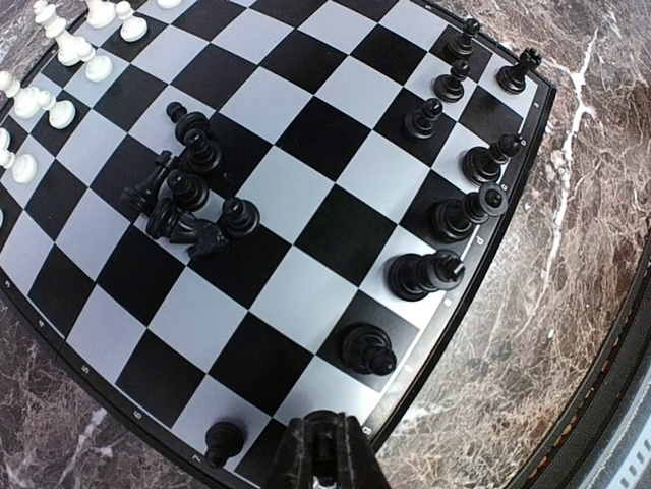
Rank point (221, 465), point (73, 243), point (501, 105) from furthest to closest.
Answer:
point (501, 105), point (73, 243), point (221, 465)

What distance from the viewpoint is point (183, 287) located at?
135 mm

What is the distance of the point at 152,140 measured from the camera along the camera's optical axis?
0.144 meters

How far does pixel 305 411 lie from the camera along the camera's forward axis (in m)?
0.130

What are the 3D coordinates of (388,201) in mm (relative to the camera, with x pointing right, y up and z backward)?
(30, 19, -145)

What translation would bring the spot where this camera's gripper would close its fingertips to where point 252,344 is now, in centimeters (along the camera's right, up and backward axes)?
(-2.8, 1.5, -4.1)

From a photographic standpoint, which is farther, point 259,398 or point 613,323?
point 613,323

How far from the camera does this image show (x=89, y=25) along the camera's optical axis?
6.06 inches

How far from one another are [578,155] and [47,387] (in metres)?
0.342

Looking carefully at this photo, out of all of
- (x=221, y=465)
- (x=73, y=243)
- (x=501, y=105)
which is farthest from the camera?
(x=501, y=105)

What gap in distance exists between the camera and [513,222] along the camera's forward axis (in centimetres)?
16.5

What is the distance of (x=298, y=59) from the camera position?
0.508ft

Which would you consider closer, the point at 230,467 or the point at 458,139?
the point at 230,467

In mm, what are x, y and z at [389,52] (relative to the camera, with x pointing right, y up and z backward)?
(37, 100, -159)

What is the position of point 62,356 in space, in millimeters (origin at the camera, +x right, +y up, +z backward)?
(-118, -51, -126)

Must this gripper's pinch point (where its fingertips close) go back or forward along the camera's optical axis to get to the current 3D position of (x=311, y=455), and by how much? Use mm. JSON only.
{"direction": "back", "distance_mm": 17}

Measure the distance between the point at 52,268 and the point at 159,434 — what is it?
91 mm

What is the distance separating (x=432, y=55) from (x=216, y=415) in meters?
0.202

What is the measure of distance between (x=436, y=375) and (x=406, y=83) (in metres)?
0.142

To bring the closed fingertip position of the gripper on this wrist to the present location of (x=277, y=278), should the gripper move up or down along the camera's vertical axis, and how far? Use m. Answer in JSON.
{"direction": "up", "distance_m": 0.041}

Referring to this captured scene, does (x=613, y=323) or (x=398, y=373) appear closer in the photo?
(x=398, y=373)

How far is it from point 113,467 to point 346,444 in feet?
0.468

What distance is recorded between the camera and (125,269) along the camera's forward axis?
0.441 feet

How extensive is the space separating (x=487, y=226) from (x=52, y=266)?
0.204 metres

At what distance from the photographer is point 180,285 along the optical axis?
0.135 m

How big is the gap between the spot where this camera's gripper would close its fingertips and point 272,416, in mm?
44

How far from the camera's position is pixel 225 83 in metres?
0.150
